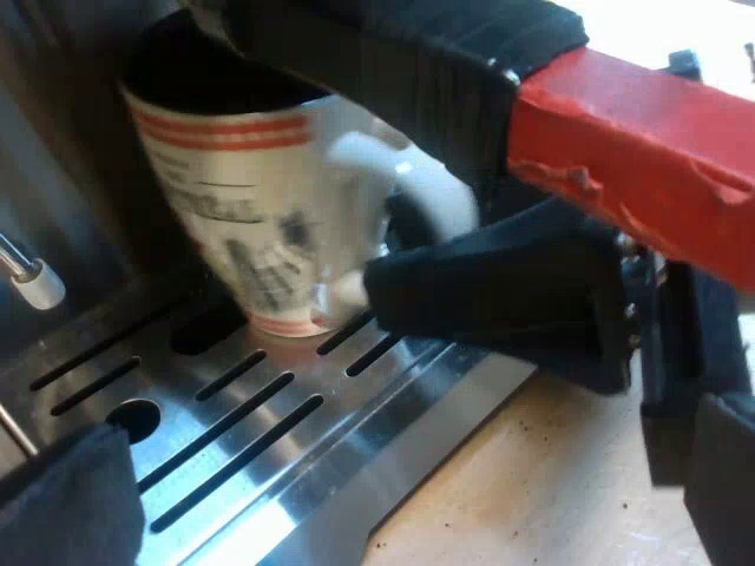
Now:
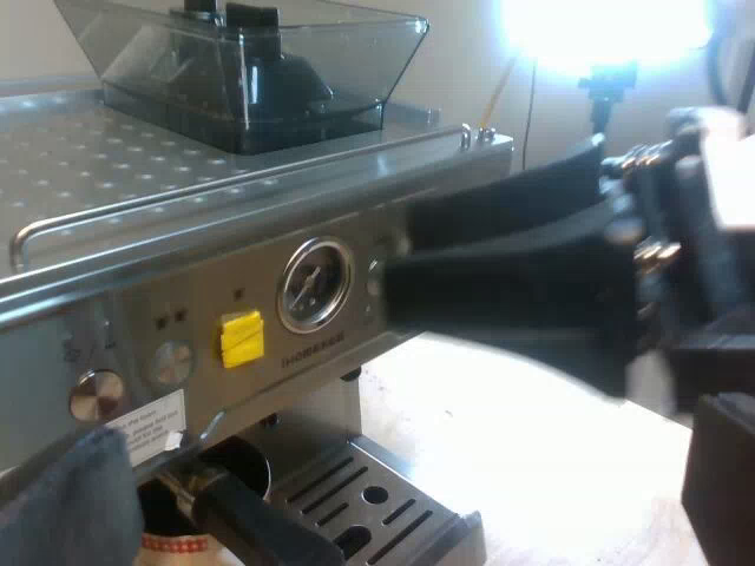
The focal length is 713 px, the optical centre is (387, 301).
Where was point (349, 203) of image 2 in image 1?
out of view
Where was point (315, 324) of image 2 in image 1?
out of view
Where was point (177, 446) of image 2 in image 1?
out of view
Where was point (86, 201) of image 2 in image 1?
out of view
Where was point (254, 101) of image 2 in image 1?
out of view
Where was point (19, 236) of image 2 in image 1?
out of view
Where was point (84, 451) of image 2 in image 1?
on the gripper
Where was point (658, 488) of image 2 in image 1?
out of view
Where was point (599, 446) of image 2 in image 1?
out of view
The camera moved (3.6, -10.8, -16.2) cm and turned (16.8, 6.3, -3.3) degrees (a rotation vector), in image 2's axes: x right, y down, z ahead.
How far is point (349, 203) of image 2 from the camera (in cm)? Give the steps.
In image 1: out of view, so can't triangulate
Depth ~ 30.5 cm
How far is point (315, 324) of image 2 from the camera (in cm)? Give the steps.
In image 1: out of view, so can't triangulate
Depth ~ 31.6 cm
